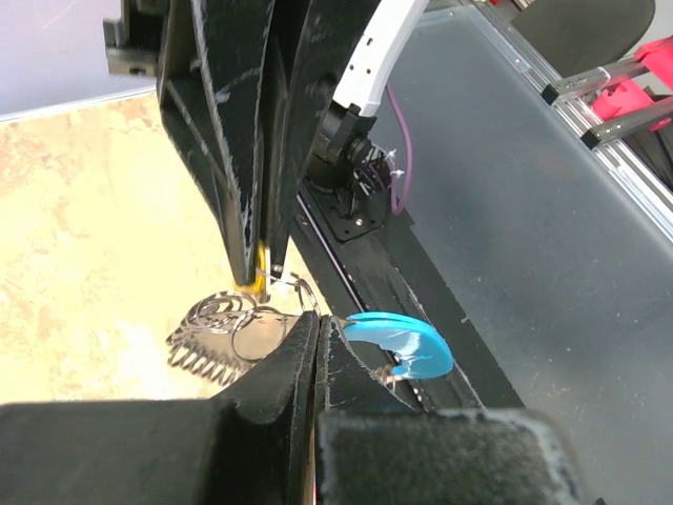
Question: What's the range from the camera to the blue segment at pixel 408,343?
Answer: About 18.5 cm from the camera.

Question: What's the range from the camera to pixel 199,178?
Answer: About 16.5 cm from the camera.

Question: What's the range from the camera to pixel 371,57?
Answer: About 40.8 cm from the camera.

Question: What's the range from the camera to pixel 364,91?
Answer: About 42.2 cm from the camera.

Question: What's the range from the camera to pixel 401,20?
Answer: About 38.6 cm from the camera.

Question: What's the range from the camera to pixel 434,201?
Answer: About 59.3 cm from the camera.

